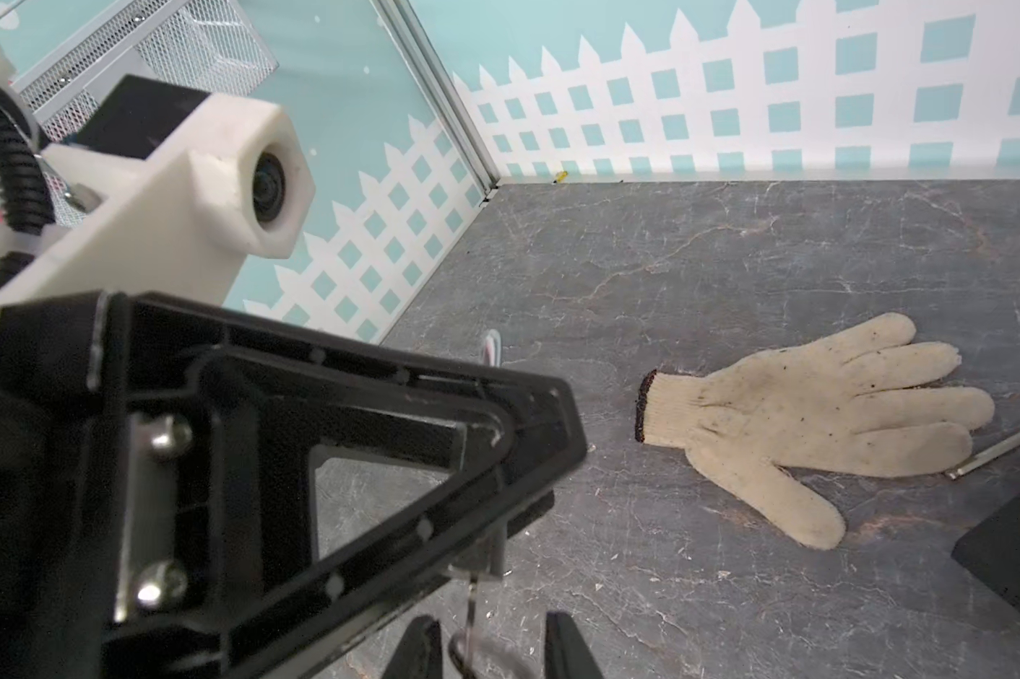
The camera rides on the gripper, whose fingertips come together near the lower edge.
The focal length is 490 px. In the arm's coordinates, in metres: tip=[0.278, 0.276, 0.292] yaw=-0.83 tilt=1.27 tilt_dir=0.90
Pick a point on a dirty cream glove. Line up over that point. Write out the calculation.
Dirty cream glove: at (820, 405)
Spot straight below the gripper: (488, 650)
Offset right in the picture ≈ 0.136 m
Offset up in the picture ≈ 0.199 m
Picture right, in the arm's axes = (cos(yaw), sin(yaw)) = (cos(-0.83), sin(-0.83)) = (0.675, -0.738)
Picture up, in the arm's axes = (-sin(yaw), cos(yaw)) = (0.738, 0.675)
Move = offset right × picture right + offset up × picture up = 0.136 × (0.675, -0.738) + 0.199 × (0.738, 0.675) = (0.239, 0.034) m
New position = tip + move = (0.278, 0.276) + (0.239, 0.034) = (0.517, 0.310) m
Distance to move = √(0.239² + 0.034²) = 0.241 m
Lined up before moving (within 0.02 m)? 0.241 ≥ 0.02, so no
